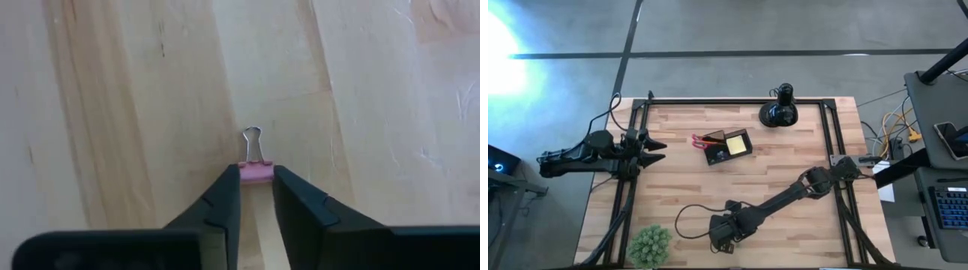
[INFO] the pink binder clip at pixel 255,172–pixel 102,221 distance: 0.073 m.
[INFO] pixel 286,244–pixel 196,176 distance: 0.047 m.
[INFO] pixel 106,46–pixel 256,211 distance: 0.100 m.
